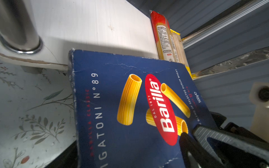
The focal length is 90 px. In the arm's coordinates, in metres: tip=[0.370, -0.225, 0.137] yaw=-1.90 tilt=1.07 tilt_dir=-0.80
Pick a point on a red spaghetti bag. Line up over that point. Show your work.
Red spaghetti bag: pixel (160, 29)
Going straight down, the gripper lands at: (133, 138)
Offset right in the picture ~ 0.122 m
Offset up in the picture ~ 0.274 m
Picture right, in the arm's axes = (cos(yaw), sin(yaw)) = (cos(-1.90), sin(-1.90)) = (-0.323, -0.946)
Picture up, in the arm's axes = (-sin(yaw), cos(yaw)) = (0.946, -0.323)
Move = offset right * picture right + offset up * picture up = 0.122 * (-0.323, -0.946) + 0.274 * (0.946, -0.323) = (0.220, -0.204) m
Target = tip + move = (0.370, -0.225) + (0.220, -0.204) = (0.590, -0.429) m
Length of the move = sqrt(0.220**2 + (-0.204)**2) = 0.300 m
Lined up before the move (within 0.02 m)? 0.300 >= 0.02, so no
